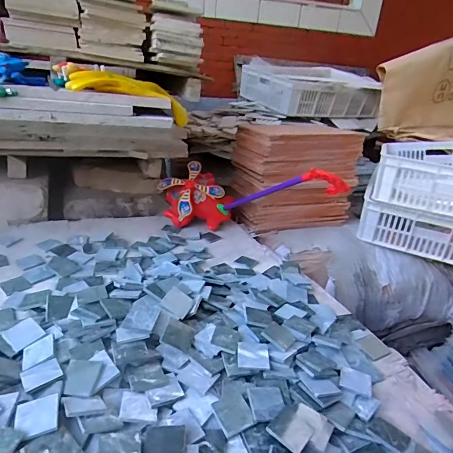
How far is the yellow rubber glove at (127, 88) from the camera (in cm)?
93.4
